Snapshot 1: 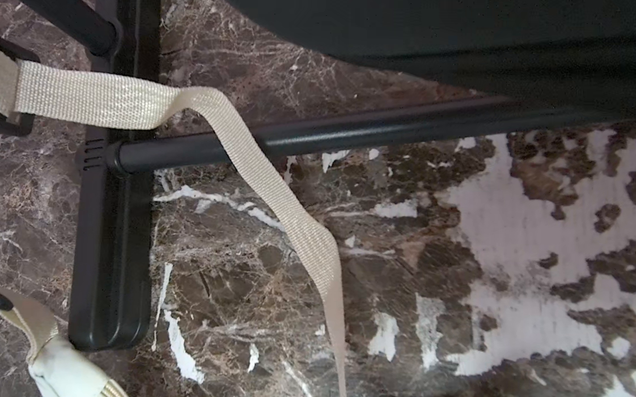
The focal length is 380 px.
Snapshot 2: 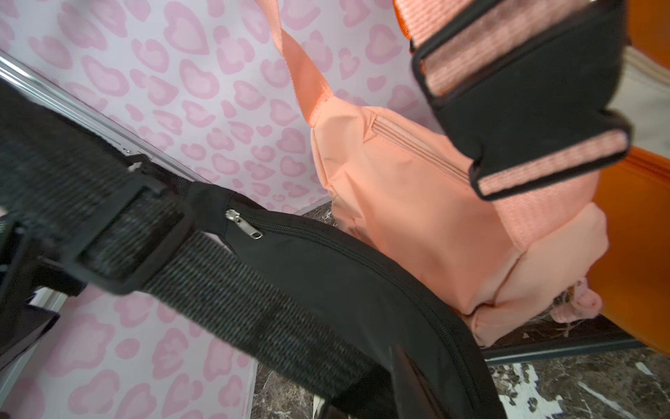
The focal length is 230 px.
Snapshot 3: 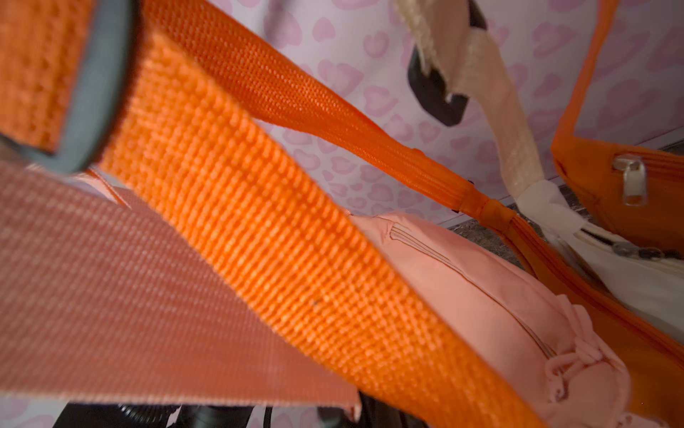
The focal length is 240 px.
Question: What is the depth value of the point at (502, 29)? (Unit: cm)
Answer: 33.9 cm.

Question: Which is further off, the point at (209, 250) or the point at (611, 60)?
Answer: The point at (611, 60).

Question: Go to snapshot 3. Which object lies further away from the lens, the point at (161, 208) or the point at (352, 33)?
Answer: The point at (352, 33).

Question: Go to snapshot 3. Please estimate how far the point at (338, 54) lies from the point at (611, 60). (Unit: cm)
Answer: 39.3 cm.

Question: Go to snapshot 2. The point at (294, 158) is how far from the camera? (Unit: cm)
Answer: 67.7 cm.

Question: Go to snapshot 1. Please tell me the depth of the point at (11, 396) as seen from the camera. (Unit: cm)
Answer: 24.6 cm.

